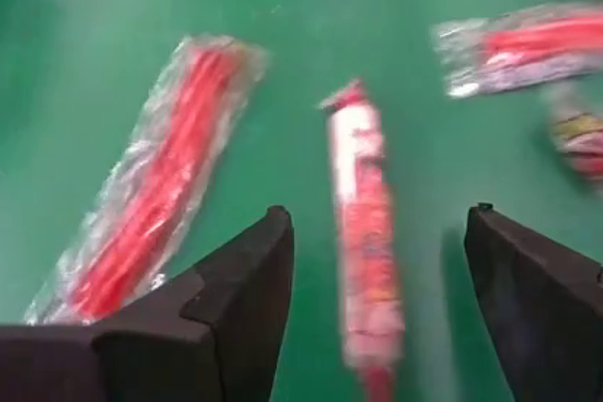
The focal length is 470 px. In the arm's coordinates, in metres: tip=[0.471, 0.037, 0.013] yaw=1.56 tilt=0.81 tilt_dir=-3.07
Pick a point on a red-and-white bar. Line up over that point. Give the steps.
Red-and-white bar: pixel (363, 206)
Where the gripper would land: (382, 231)
Offset right in the picture ≈ -0.004 m
Offset up in the picture ≈ 0.006 m
Picture right, in the arm's axes = (cos(yaw), sin(yaw)) = (cos(1.56), sin(1.56)) = (0.011, 1.000)
Picture up, in the arm's axes = (-sin(yaw), cos(yaw)) = (-1.000, 0.011)
Move = offset right * picture right + offset up * picture up = -0.004 * (0.011, 1.000) + 0.006 * (-1.000, 0.011) = (-0.006, -0.004) m
Target = tip + move = (0.471, 0.037) + (-0.006, -0.004) = (0.465, 0.033) m
Length of the move = sqrt((-0.006)^2 + (-0.004)^2) = 0.007 m
Lined up to begin with (within 0.02 m)? 0.007 < 0.02, so yes
